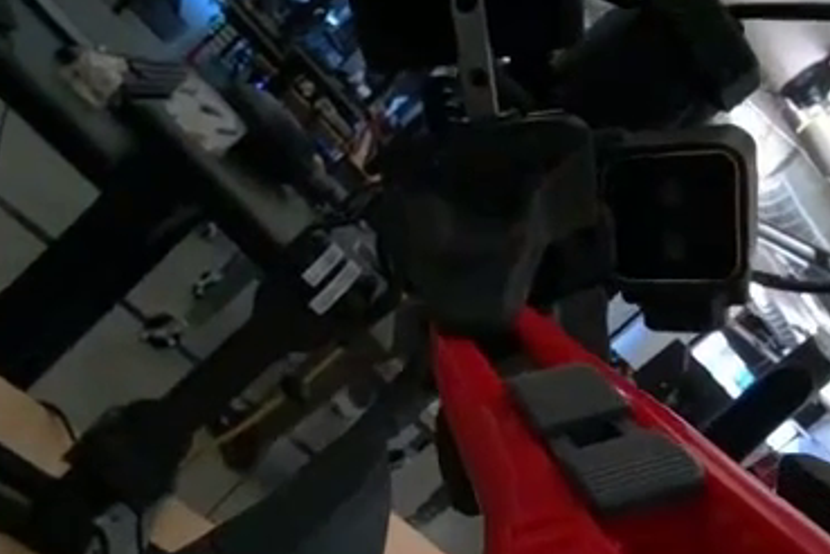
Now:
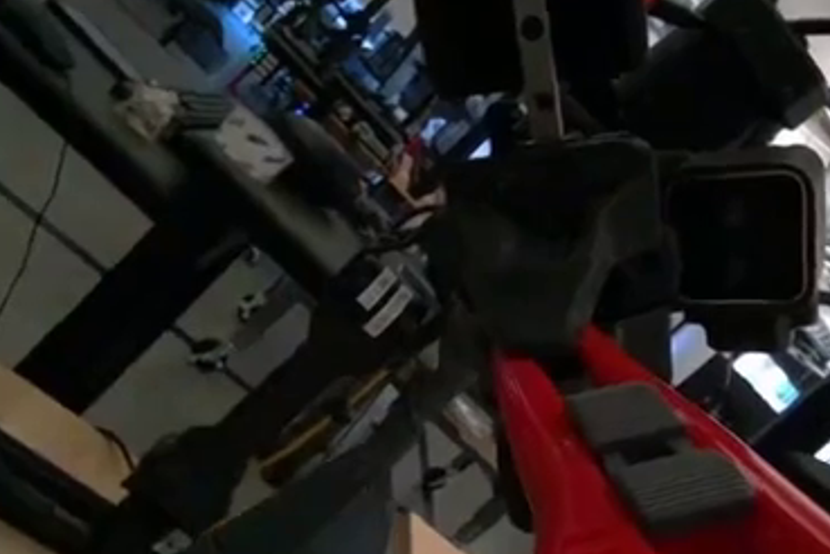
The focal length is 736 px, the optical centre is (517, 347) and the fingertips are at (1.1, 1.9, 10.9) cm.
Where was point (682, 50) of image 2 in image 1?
[619, 29]
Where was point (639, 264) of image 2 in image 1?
[576, 243]
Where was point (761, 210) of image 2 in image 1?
[696, 190]
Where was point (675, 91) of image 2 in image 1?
[613, 70]
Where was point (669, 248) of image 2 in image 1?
[605, 227]
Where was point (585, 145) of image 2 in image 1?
[521, 122]
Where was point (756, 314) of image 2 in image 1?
[692, 293]
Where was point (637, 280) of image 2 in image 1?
[574, 259]
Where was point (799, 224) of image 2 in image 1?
[732, 203]
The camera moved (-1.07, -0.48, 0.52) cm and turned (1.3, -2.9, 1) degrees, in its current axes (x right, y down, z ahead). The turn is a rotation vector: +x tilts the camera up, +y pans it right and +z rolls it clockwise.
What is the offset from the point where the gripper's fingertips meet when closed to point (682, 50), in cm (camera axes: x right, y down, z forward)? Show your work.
Same point in image 1: (619, 29)
Lens distortion: small
With the camera's turn undone = (619, 29) rotated by (-1.3, 2.9, -1) degrees = (651, 44)
Parallax in x = 651 - 682 = -31 px
Pixels from centre = 651 - 517 = 134 px
Depth = (focal length × move right - pixels from centre × move ahead) / parallax = (736 × (-1.07) - 134 × 0.52) / (-31) = (-787.52 - 69.68) / (-31) = -857.2 / (-31) = 27.7 cm
Right of the camera ≈ 6.3 cm
Down from the camera ≈ -11.3 cm
From the fingertips = (right, down, depth) - fingertips = (6.3, -11.3, 27.7) - (1.1, 1.9, 10.9) = (5.2, -13.2, 16.8) cm
Between the fingers? no
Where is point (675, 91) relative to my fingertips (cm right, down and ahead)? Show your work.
Same point in image 1: (613, 70)
Lens distortion: small
With the camera's turn undone = (613, 70) rotated by (-1.3, 2.9, -1) degrees = (645, 85)
Parallax in x = 645 - 675 = -30 px
Pixels from centre = 645 - 517 = 128 px
Depth = (focal length × move right - pixels from centre × move ahead) / parallax = (736 × (-1.07) - 128 × 0.52) / (-30) = (-787.52 - 66.56) / (-30) = -854.08 / (-30) = 28.5 cm
Right of the camera = (x - centre x) × depth / focal length = (675 - 517) × 28.5 / 736 = 6.1 cm
Down from the camera = (y - centre y) × depth / focal length = (91 - 347) × 28.5 / 736 = -9.9 cm
From the fingertips = (right, down, depth) - fingertips = (6.1, -9.9, 28.5) - (1.1, 1.9, 10.9) = (5.0, -11.8, 17.6) cm
Between the fingers? no
